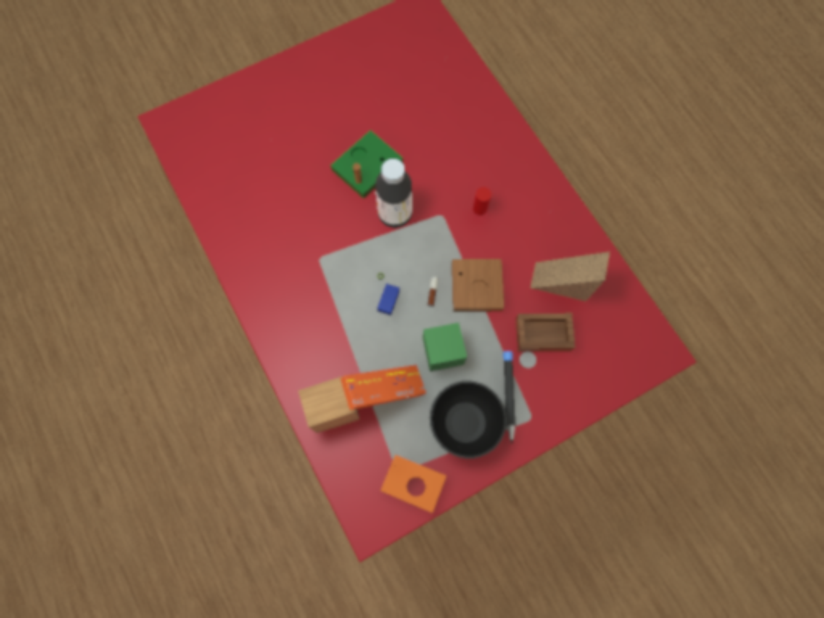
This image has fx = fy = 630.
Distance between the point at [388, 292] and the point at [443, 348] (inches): 5 inches
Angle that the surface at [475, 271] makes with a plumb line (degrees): 89 degrees
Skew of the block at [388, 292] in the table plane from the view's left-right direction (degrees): 72 degrees
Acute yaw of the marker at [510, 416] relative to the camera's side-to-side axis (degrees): 90 degrees
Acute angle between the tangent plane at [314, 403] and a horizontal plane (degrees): 0 degrees
